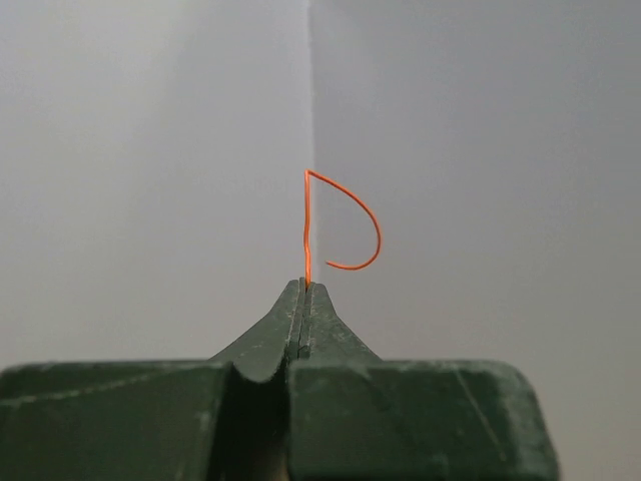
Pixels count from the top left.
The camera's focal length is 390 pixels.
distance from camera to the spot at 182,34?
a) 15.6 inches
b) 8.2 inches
a

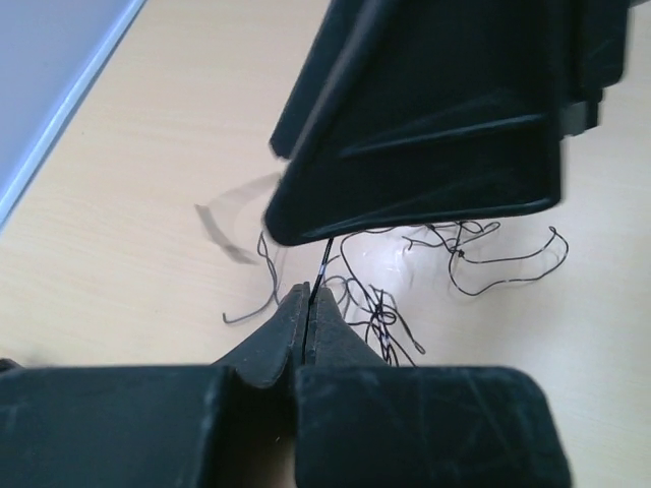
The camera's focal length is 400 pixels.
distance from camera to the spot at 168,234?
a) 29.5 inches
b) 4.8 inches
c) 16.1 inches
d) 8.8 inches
c

